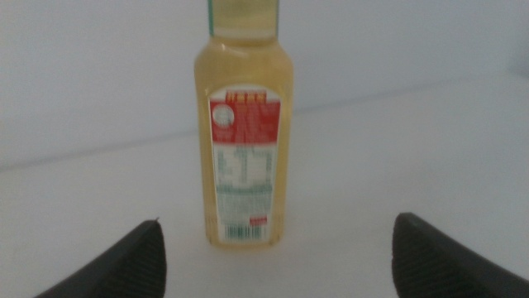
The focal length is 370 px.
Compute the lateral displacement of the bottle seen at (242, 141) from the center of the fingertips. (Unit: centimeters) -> left by 1.7
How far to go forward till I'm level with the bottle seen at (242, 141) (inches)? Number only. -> 4.5
